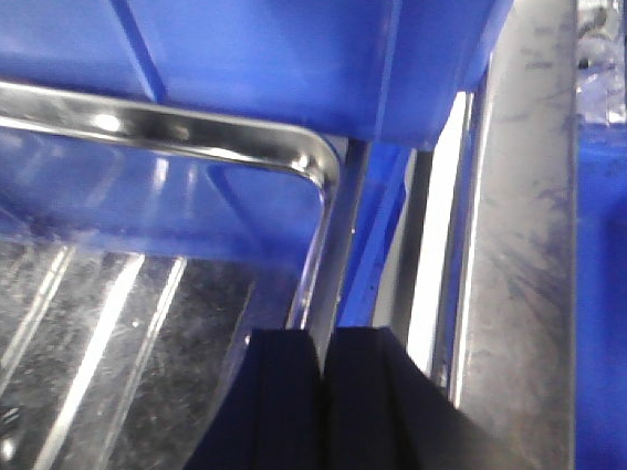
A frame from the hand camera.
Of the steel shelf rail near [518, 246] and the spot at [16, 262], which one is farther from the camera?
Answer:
the spot at [16, 262]
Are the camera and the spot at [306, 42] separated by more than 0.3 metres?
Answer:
no
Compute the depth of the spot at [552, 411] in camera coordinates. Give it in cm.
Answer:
18.1 centimetres
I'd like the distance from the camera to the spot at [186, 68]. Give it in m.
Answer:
0.223 metres
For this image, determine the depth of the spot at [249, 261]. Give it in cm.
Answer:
24.4 centimetres
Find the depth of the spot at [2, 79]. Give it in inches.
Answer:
9.8 inches
